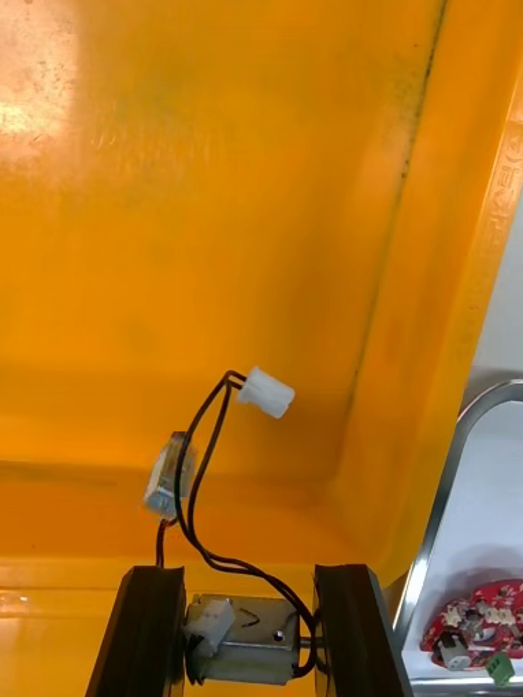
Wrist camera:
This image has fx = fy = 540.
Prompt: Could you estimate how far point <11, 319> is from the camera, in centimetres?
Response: 25.1

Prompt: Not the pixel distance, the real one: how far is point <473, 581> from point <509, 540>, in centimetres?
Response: 3.6

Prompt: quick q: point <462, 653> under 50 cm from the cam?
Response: Yes.

